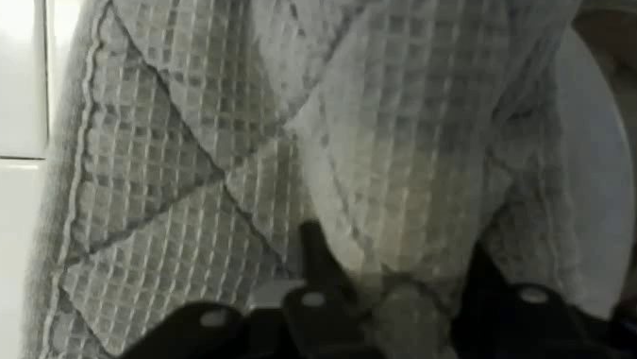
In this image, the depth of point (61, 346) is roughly 171 mm.
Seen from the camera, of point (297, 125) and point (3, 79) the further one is point (3, 79).
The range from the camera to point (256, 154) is 166 mm.
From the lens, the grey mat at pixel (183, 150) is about 165 mm away.
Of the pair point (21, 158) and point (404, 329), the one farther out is point (21, 158).
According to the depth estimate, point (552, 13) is 131 mm from the camera.
